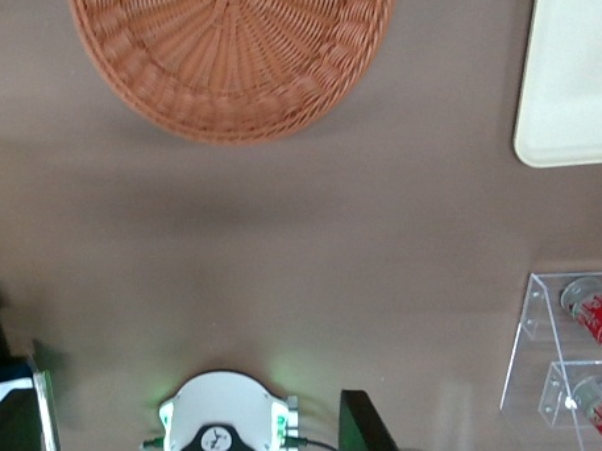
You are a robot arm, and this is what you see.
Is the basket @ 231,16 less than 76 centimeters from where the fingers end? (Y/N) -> Y
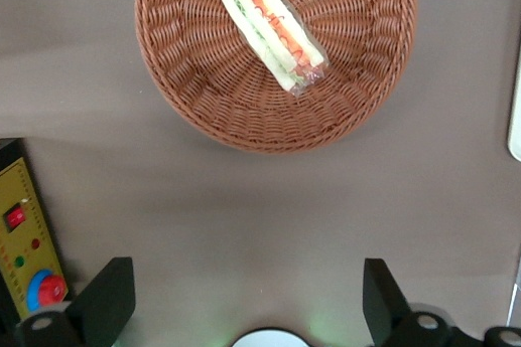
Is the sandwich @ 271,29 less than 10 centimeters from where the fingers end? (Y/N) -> N
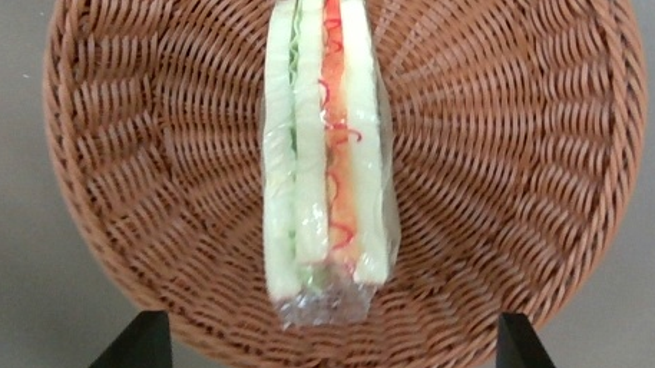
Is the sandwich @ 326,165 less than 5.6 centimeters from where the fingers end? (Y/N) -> N
